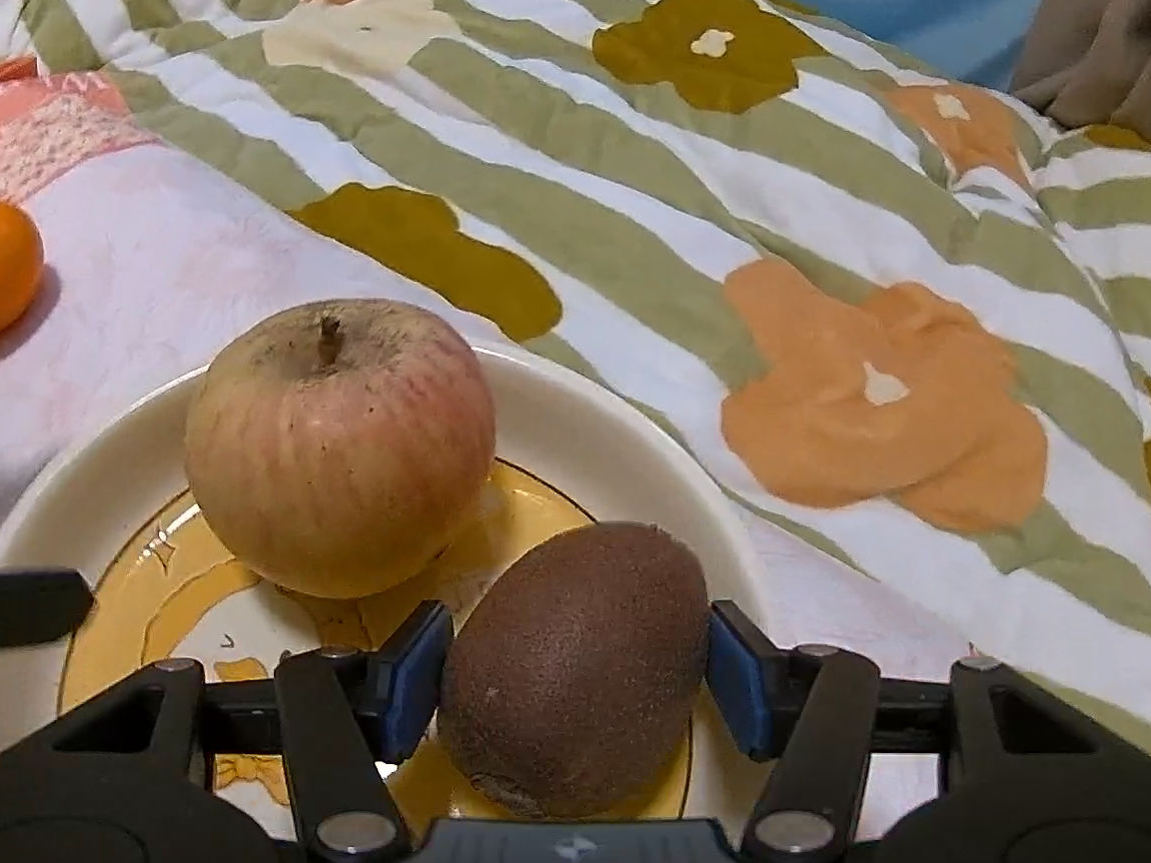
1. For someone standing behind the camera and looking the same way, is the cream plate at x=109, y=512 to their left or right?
left
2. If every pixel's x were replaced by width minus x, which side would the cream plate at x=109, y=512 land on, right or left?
right
